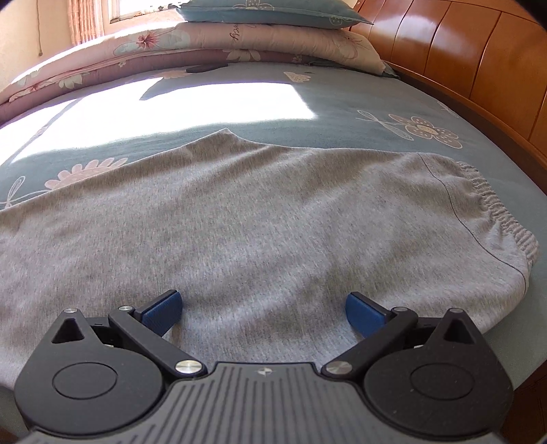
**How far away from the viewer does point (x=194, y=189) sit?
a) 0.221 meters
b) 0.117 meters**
a) 0.221 meters

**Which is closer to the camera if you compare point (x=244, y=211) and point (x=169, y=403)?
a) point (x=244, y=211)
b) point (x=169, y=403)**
b) point (x=169, y=403)

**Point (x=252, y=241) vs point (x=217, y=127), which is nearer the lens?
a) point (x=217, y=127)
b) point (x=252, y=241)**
b) point (x=252, y=241)

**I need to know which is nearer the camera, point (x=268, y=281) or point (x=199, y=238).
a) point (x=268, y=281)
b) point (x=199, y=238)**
a) point (x=268, y=281)

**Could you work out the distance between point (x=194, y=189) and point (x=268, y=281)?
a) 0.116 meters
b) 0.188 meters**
a) 0.116 meters

